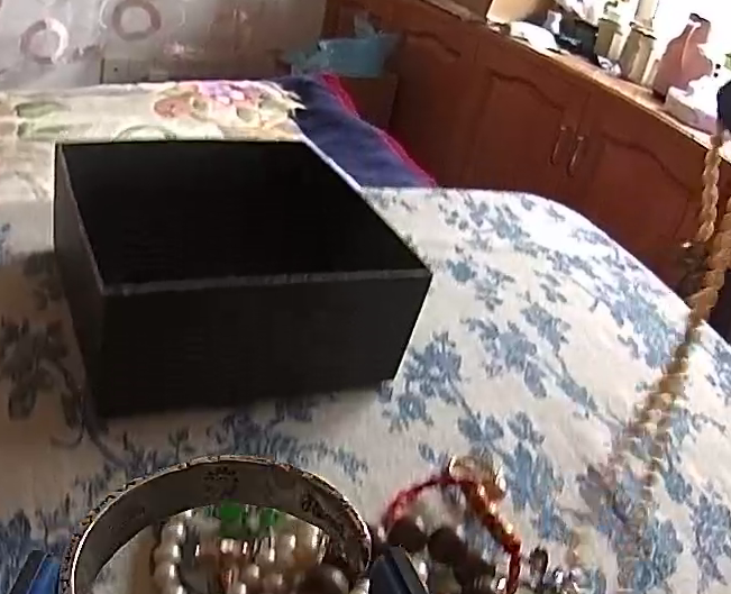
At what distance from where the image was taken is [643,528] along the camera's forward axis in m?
0.26

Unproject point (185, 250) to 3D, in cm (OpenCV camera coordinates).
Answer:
(-8.9, -2.4, 33.7)

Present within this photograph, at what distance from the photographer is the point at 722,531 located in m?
0.28

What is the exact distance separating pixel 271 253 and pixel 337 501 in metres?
0.24

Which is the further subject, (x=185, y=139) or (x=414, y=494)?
(x=185, y=139)

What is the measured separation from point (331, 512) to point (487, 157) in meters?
1.74

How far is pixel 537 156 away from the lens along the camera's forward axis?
5.442 feet

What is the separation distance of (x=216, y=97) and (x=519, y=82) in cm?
76.3

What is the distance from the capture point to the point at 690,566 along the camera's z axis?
0.836 feet

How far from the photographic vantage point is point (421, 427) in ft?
0.92

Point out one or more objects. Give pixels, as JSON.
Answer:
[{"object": "long cream pearl necklace", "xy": [666, 380]}, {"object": "open black square box", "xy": [234, 279]}]

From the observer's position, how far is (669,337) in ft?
1.37

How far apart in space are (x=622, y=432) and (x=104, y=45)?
80.70 inches

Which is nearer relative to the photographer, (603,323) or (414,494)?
(414,494)

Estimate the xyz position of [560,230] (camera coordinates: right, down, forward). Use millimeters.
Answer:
(147, -52, 505)

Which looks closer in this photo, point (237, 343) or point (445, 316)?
point (237, 343)

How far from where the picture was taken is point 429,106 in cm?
194.3

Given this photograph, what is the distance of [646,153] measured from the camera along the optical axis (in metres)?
1.40
